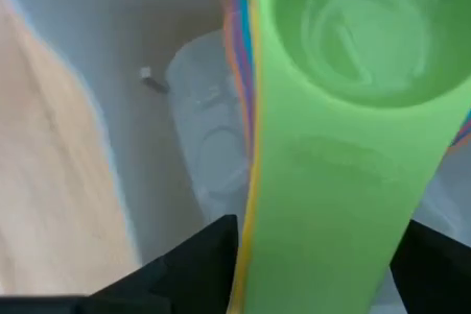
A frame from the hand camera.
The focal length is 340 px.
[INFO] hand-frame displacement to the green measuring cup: right by 1.6 centimeters, up by 5.4 centimeters, back by 0.6 centimeters
